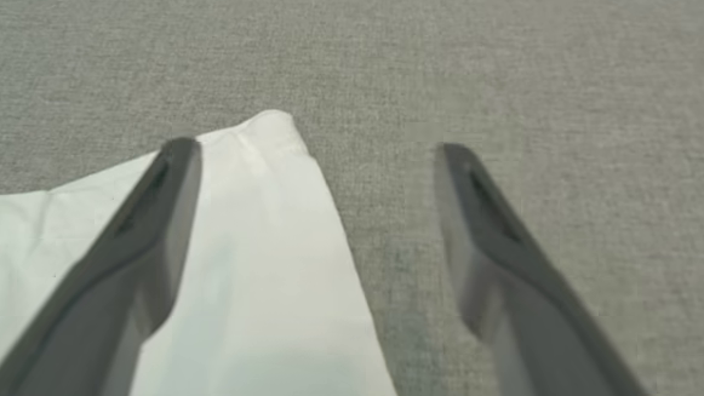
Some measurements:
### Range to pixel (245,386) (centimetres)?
15.4

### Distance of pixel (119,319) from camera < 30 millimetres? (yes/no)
No

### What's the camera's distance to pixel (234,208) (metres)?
0.171

